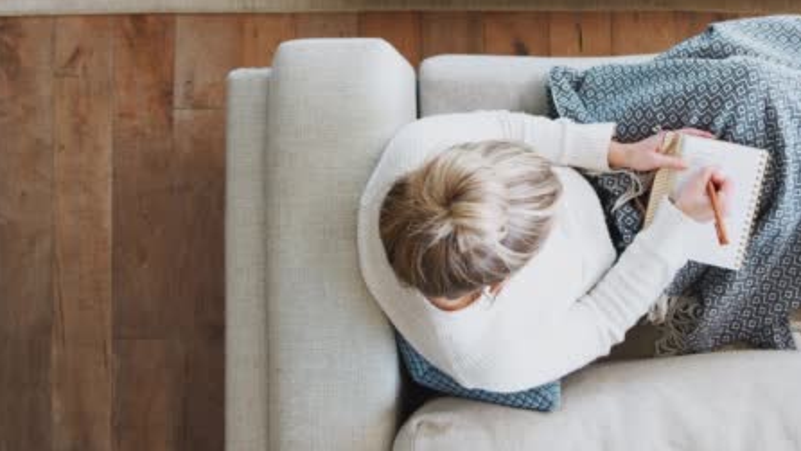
How far does the camera sit from point (254,288)? A rough figure will do.
approx. 226 cm

How far does the camera sit from the notebook? A rough figure will do.
approx. 227 cm

How far does the camera sit from the grey patterned cushion at (453,389)? A rough figure will do.
approx. 218 cm

How far does the camera sit from point (525,2)? A rough figure will do.
approx. 306 cm

How far does the camera sit from point (783,180)? A rough figure will do.
approx. 229 cm

How far does the camera sit from point (735,211)? A rough figure will do.
approx. 227 cm

